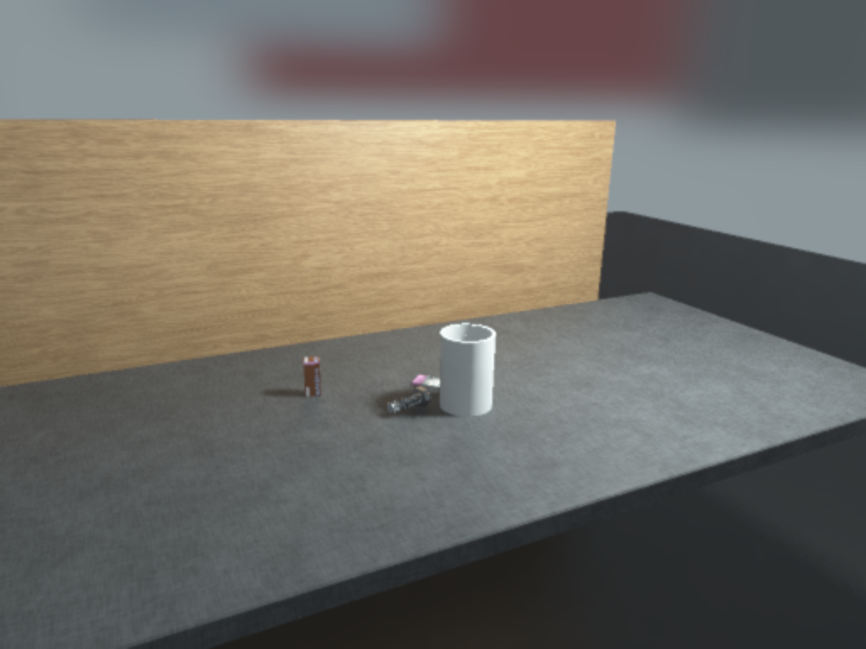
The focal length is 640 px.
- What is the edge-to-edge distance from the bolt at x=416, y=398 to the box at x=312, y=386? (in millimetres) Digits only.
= 116
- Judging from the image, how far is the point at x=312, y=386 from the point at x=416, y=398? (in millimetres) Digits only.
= 157
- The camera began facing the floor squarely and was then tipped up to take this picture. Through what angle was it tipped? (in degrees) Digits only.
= 71
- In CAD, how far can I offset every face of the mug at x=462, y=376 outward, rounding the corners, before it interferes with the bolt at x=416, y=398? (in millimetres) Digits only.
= 13
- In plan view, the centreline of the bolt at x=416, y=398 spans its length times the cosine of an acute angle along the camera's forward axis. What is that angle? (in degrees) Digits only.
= 47
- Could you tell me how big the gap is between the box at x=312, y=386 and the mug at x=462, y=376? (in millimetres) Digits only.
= 175
